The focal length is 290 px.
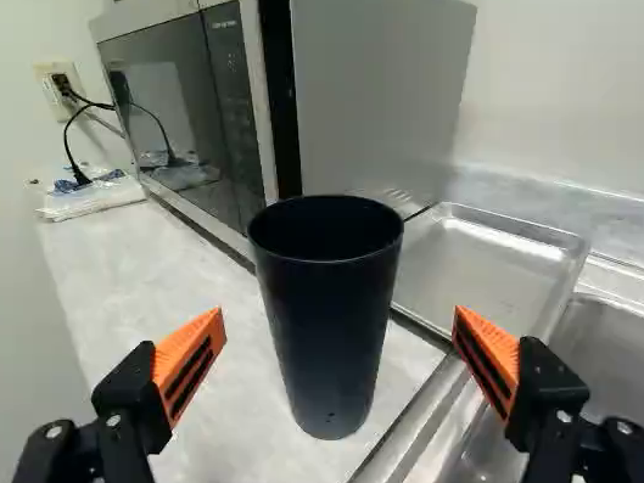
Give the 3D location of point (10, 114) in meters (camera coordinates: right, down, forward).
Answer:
(-0.629, -0.256, 0.607)

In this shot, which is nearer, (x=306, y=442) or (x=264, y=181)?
(x=306, y=442)

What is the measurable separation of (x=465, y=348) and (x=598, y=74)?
480 millimetres

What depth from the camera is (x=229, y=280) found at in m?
0.405

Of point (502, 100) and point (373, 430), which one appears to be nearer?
point (373, 430)

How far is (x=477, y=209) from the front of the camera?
20.77 inches

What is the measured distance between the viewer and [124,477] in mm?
88

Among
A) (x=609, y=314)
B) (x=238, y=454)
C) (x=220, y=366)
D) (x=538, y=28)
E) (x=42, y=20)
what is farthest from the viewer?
(x=42, y=20)

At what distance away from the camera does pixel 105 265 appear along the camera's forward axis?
1.479ft

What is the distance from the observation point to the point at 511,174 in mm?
492

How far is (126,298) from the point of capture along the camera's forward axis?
38.4cm

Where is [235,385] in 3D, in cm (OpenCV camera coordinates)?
(-7.9, 13.2, 26.7)

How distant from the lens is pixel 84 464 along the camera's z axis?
104 millimetres

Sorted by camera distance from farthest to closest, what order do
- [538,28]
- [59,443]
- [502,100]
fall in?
[502,100], [538,28], [59,443]

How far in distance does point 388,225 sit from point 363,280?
5.3 cm

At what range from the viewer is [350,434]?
0.220 m

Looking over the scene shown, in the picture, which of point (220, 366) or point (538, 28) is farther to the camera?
point (538, 28)

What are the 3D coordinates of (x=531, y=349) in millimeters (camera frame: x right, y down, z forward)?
(89, 46, 117)

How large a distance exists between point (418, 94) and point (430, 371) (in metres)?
0.336

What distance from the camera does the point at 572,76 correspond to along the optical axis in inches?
15.96

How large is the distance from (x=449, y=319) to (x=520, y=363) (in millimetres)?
223

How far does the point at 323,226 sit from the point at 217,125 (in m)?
0.186
